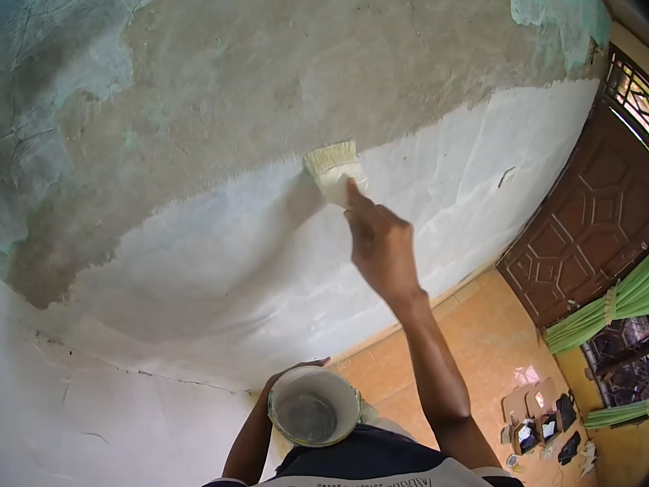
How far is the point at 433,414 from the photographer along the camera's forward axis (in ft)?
1.048

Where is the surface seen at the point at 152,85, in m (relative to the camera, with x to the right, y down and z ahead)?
(-0.157, -0.149, 0.173)

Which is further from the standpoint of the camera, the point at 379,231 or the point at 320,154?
the point at 320,154

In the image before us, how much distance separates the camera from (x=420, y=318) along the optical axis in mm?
302

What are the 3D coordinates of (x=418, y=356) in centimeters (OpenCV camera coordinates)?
(12.6, 14.9, 31.1)

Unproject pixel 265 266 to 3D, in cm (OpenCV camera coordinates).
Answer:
(-10.8, 4.1, 47.2)

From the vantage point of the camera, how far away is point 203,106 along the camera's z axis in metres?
0.217

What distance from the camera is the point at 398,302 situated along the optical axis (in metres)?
0.299

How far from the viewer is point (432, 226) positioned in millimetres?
694

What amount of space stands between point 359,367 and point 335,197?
1.753 m

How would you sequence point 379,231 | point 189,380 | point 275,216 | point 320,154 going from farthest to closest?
point 189,380, point 275,216, point 320,154, point 379,231

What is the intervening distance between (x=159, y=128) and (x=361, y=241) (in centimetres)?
26.6

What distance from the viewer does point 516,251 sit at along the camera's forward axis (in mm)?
1725

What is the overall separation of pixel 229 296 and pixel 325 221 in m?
0.236

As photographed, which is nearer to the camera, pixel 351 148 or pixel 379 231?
pixel 379 231

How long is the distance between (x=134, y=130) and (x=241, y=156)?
0.130 meters

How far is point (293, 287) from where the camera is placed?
1.936 ft

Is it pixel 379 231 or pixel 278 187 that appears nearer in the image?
pixel 379 231

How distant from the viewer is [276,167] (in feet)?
1.065

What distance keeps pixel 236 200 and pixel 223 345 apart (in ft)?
1.653

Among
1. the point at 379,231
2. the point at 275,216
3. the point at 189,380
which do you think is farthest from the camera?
the point at 189,380

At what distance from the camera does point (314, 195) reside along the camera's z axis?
39.7cm

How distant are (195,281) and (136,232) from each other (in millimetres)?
150
